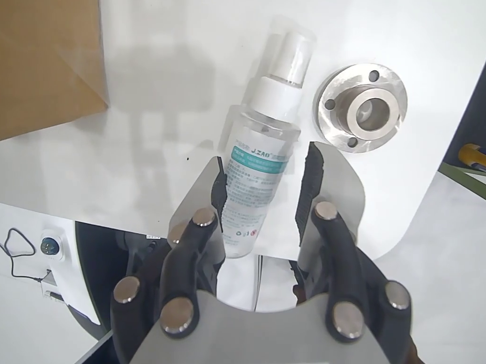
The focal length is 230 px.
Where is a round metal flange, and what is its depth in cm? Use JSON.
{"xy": [344, 109], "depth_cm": 13.3}
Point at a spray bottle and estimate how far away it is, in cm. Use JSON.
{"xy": [264, 134], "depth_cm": 11.1}
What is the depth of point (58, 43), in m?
0.11
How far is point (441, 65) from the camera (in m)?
0.14
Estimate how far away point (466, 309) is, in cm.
106.0
